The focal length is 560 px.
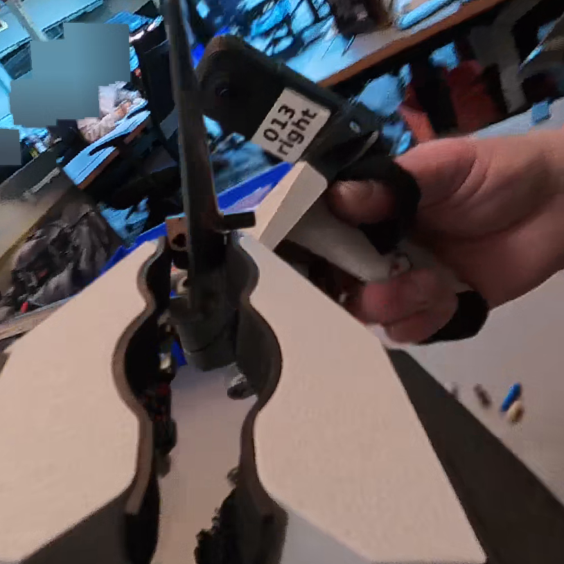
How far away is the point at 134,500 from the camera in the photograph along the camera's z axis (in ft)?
0.220

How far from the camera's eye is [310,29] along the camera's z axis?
444.2 centimetres

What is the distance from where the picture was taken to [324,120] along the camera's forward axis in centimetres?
32.4

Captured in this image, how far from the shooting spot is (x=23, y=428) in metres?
0.074

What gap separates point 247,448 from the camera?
7.6 cm

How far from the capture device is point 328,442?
0.258 feet

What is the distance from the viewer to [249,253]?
123 mm

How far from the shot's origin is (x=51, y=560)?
59 mm

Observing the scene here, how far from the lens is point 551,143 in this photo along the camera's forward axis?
0.960 ft
